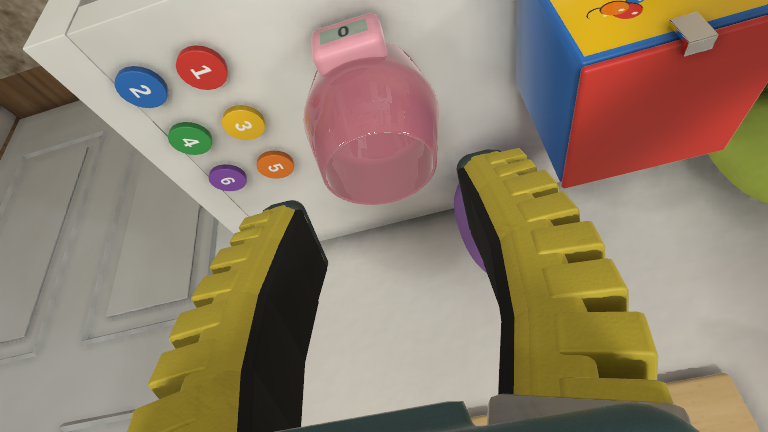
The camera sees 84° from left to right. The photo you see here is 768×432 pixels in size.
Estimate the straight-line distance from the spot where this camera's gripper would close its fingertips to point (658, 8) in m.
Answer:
0.253

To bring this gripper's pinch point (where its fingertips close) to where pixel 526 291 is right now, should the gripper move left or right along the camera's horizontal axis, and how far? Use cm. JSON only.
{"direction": "right", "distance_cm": 2.4}

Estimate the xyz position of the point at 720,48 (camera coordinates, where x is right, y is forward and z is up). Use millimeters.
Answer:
(202, 257, 101)

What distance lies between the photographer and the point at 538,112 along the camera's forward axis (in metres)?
0.380

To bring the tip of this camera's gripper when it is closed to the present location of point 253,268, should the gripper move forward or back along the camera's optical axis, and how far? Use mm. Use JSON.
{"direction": "back", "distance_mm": 30}

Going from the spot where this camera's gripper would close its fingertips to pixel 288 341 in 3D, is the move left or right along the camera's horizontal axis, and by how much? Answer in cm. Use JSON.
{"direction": "left", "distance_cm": 2.5}

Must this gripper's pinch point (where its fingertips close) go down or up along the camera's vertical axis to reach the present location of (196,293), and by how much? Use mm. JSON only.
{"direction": "down", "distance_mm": 17}

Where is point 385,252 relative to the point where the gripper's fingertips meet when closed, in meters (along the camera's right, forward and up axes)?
(0.001, 0.477, -0.051)

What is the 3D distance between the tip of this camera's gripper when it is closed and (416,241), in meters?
0.477

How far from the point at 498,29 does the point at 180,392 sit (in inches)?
15.40

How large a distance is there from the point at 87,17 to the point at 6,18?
1076 mm

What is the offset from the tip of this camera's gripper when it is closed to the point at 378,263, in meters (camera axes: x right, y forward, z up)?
(-0.009, 0.471, -0.066)

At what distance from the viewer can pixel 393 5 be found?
35.3 centimetres

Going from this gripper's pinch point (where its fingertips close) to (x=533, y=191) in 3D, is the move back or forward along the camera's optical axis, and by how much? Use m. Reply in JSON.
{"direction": "back", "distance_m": 0.036}

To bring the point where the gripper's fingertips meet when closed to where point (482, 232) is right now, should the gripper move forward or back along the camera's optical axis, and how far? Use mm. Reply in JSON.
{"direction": "back", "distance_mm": 35}

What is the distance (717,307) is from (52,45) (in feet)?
2.279

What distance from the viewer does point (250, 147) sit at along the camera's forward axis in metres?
0.467

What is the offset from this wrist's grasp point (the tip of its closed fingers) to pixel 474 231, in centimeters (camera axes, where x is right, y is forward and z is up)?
(2.6, -1.0, -0.3)

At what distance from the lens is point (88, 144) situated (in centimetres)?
115.8

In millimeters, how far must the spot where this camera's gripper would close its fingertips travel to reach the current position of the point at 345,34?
251
